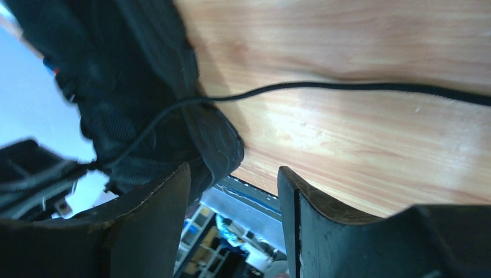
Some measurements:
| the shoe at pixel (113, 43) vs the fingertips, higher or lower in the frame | Higher. |
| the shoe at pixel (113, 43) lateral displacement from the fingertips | Left by 7.0 cm. |
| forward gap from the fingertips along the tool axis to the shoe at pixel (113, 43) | 5.3 cm. |
